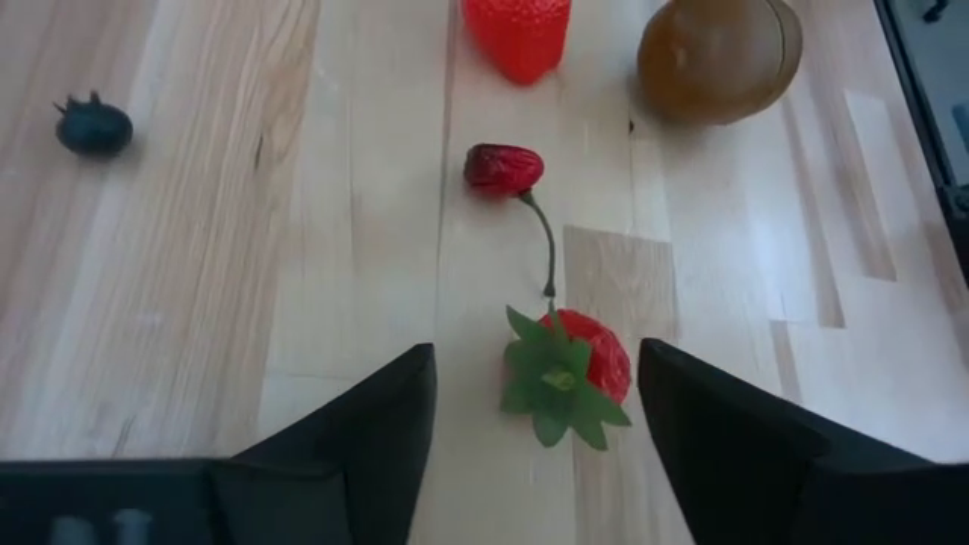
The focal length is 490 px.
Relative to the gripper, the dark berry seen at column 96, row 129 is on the left.
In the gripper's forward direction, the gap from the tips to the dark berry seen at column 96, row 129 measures 1 inch.
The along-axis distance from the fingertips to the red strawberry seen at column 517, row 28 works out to 3 inches.
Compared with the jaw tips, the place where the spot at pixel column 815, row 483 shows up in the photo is lower.
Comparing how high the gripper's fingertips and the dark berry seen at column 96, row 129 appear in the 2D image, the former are lower.
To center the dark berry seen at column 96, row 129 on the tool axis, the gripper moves 4 inches left and 2 inches up.
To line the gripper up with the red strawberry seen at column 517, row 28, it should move 0 inches left and 3 inches up.
